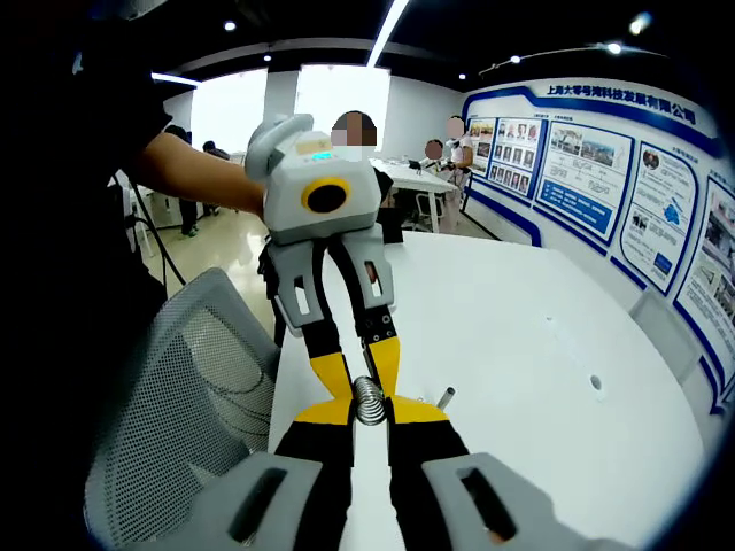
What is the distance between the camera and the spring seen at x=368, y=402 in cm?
11.6 cm
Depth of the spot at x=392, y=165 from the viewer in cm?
304.3 cm
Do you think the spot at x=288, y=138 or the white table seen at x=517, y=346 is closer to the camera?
the spot at x=288, y=138
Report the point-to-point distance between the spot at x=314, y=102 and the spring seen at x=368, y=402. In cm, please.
483.8 cm
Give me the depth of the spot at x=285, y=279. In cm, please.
15.5 cm
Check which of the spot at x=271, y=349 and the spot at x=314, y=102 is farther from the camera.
the spot at x=314, y=102
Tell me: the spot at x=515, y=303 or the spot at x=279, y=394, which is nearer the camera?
the spot at x=279, y=394
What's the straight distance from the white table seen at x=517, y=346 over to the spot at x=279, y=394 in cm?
42.6 cm
